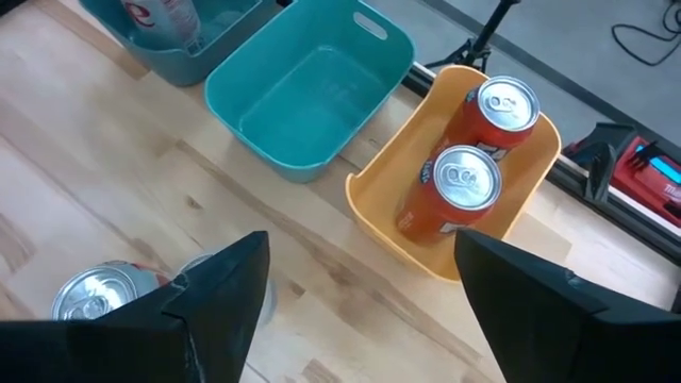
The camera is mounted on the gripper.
Q: so is the orange bin seen at column 379, row 213 left of the tool tip or what
True or false?
A: False
Q: How much approach distance remains between the fingertips and the orange bin seen at column 379, row 213 (centimetres)? A rough figure will do. Tell me briefly.
A: Looks like 25 centimetres.
